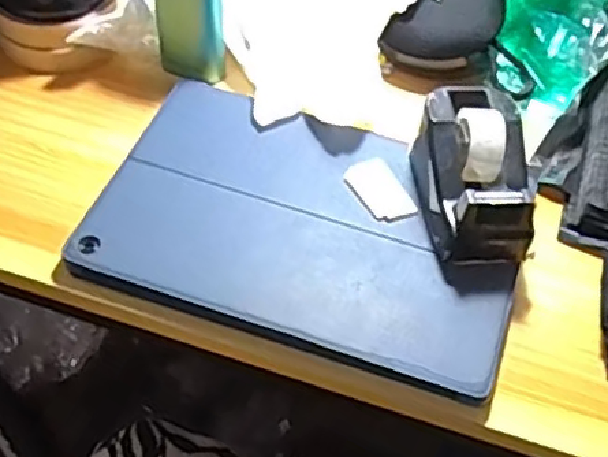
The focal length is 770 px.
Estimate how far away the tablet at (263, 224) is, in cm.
44.6
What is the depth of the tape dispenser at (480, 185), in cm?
44.0
